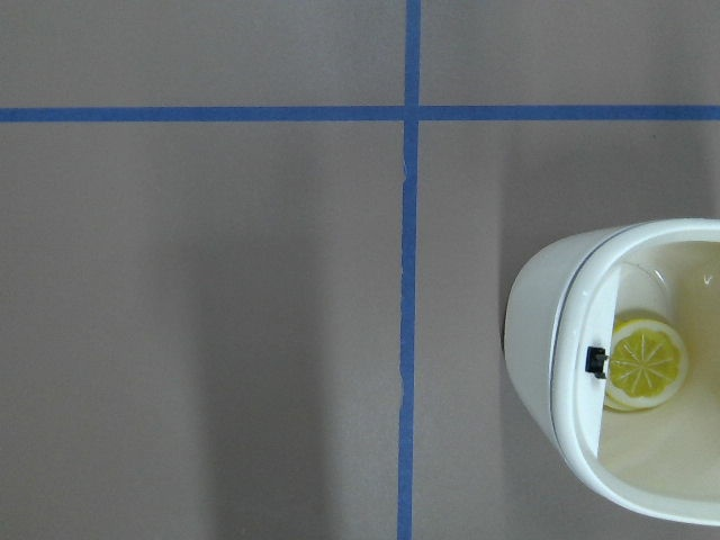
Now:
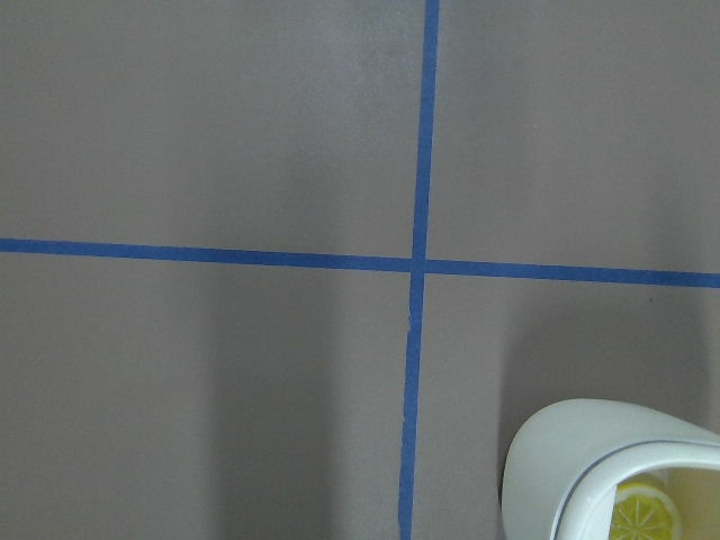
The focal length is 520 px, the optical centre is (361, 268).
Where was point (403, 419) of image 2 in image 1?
[401, 271]
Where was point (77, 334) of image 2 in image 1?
[63, 203]
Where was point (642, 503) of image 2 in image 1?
[648, 338]
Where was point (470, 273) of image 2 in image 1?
[466, 118]
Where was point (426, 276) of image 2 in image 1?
[420, 123]
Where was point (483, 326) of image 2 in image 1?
[480, 173]
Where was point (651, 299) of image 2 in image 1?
[654, 135]
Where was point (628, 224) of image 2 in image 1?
[628, 57]
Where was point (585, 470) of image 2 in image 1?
[588, 255]
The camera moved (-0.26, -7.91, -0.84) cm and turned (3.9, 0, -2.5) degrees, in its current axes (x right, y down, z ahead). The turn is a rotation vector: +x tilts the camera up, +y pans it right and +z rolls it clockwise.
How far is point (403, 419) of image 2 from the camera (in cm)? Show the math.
Same point in image 1: (401, 271)
Lens distortion: small
Without the rotation = (401, 271) rotated by (-3.9, 0, 2.5) degrees = (400, 308)
Shift in y = 308 − 419 = -111 px
Pixels from centre = 308 − 268 = 40 px
Depth = (focal length × move down − pixels from centre × move ahead) / shift = (520 × (-7.91) − 40 × (-0.84)) / (-111) = (-4113.2 − (-33.6)) / (-111) = -4079.6 / (-111) = 36.8 cm
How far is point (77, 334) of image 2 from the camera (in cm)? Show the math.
Same point in image 1: (63, 203)
Lens distortion: small
Without the rotation = (63, 203) rotated by (-3.9, 0, 2.5) degrees = (67, 226)
Shift in y = 226 − 334 = -108 px
Pixels from centre = 226 − 268 = -42 px
Depth = (focal length × move down − pixels from centre × move ahead) / shift = (520 × (-7.91) − (-42) × (-0.84)) / (-108) = (-4113.2 − 35.28) / (-108) = -4148.48 / (-108) = 38.4 cm
